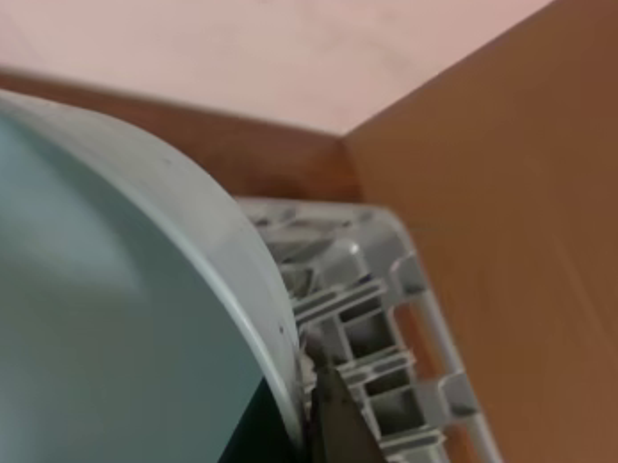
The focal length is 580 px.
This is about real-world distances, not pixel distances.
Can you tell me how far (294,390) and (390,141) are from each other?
0.587m

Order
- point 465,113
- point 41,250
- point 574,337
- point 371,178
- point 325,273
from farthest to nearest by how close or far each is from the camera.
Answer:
point 371,178
point 465,113
point 574,337
point 325,273
point 41,250

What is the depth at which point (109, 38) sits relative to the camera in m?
0.367

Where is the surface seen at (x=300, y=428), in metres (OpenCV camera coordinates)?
(-0.001, 0.025, 0.075)

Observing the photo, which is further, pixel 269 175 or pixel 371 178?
pixel 371 178

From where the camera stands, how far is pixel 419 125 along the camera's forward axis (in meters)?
0.625

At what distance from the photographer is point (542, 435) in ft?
1.841

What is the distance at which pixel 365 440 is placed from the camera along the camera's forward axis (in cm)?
7.0

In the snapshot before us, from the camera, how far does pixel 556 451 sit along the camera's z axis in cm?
55.4

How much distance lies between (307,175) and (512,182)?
0.664 ft

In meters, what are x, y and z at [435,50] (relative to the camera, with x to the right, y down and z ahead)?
(0.121, -0.174, 0.553)

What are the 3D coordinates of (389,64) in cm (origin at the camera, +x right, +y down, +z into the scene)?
(7.6, -15.9, 54.8)

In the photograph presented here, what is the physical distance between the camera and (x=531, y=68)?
0.551m

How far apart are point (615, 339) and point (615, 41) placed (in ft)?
0.860

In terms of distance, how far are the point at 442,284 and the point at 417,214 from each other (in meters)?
0.078

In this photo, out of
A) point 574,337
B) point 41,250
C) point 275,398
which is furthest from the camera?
point 574,337

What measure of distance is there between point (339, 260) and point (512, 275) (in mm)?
198

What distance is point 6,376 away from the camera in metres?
0.150

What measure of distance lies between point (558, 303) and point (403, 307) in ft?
0.586

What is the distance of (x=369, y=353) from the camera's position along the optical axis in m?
0.465

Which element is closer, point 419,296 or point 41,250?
point 41,250

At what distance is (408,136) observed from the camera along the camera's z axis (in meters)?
0.632

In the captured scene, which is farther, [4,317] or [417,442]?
[417,442]
